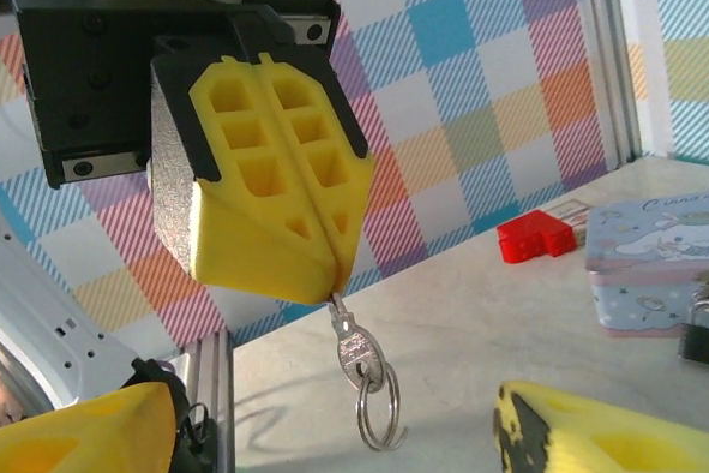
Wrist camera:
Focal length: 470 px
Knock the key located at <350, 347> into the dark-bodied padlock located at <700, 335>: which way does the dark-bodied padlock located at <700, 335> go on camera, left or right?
right
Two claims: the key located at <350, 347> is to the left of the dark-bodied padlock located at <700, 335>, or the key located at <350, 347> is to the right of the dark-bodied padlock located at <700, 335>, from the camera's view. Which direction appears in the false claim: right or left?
right
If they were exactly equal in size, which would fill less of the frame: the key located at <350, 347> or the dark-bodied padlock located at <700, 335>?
the dark-bodied padlock
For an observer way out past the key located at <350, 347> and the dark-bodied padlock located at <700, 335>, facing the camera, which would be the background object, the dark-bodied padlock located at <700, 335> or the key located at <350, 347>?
the key
